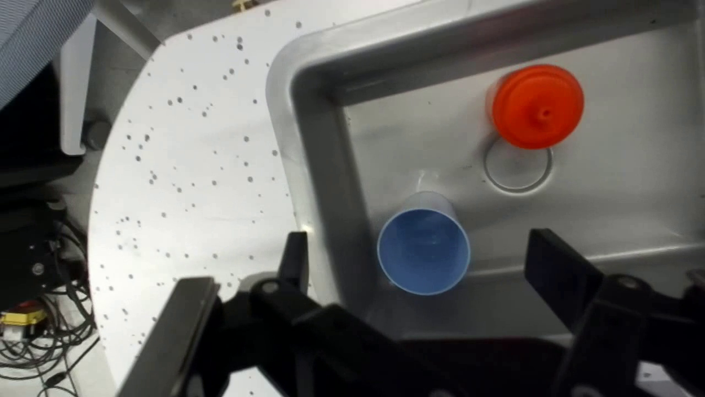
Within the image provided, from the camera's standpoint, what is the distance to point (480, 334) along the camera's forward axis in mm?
217

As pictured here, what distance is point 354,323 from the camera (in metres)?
0.089

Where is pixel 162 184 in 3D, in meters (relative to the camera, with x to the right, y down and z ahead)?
(-0.115, -0.008, 0.247)

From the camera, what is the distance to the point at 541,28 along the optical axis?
0.750ft

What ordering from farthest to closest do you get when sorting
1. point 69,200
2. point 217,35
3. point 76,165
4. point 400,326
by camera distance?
point 69,200
point 76,165
point 400,326
point 217,35

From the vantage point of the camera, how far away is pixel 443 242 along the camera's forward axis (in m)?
0.261

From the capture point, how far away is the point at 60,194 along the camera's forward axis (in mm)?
1005

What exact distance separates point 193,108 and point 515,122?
172mm

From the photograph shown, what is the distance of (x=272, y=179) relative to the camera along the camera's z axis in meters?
0.229

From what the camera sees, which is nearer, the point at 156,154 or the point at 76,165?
the point at 156,154

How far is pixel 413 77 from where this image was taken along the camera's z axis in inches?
10.32

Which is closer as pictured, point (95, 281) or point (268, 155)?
point (268, 155)

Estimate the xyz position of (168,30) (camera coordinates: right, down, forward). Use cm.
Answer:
(-38.1, -35.0, 84.2)

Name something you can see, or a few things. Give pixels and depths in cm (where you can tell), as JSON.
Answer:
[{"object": "red bottle", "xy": [537, 107], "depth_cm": 16.2}, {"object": "drain ring", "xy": [518, 166]}]

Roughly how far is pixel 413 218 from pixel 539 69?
0.128m

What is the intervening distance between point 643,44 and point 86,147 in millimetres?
1014

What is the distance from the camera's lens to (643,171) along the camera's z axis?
238 millimetres

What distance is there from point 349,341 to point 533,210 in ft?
0.698
